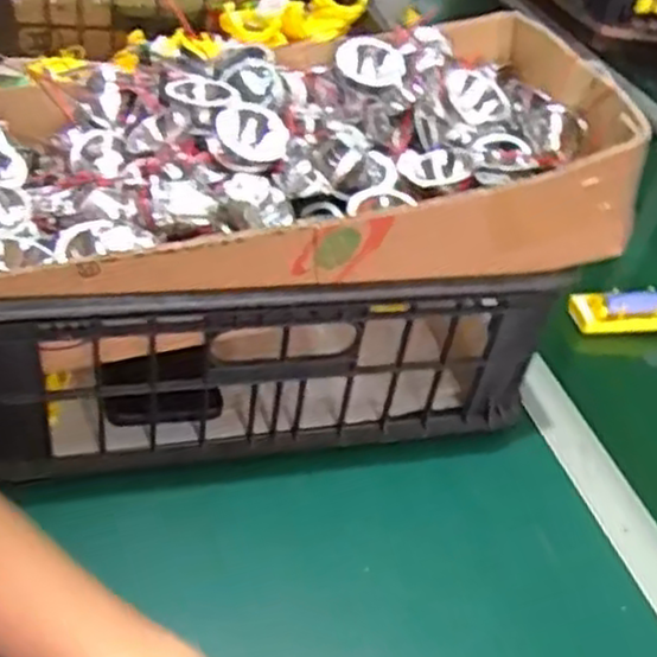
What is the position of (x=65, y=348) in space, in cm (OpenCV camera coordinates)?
(-15.2, 1.2, 49.3)

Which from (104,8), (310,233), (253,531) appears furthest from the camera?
(104,8)

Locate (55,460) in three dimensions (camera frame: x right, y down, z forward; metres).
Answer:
(-0.174, 0.085, 0.534)

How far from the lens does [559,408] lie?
25.21 inches

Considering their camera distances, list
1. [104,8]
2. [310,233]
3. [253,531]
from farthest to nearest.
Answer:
1. [104,8]
2. [253,531]
3. [310,233]

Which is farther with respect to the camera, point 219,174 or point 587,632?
point 219,174

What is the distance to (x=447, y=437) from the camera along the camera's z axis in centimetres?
60.7

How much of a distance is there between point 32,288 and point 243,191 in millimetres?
138

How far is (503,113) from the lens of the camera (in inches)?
21.99

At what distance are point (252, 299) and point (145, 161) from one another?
120 mm

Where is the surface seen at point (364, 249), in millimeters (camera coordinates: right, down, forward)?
(21, -45, 505)

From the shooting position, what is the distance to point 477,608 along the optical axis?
1.690 feet

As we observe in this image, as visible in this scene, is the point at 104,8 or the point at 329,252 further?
the point at 104,8

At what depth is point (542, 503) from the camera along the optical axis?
1.897 feet

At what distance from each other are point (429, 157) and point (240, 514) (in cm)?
26.3

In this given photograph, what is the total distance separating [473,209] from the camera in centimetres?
49.9

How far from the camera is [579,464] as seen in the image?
610mm

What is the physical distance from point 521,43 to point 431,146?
0.157 m

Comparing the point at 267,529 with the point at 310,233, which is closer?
the point at 310,233

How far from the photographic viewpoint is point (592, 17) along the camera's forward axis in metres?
1.203

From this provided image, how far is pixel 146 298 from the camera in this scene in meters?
0.476

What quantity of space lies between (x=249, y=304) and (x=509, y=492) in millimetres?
233

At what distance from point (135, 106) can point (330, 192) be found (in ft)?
0.472
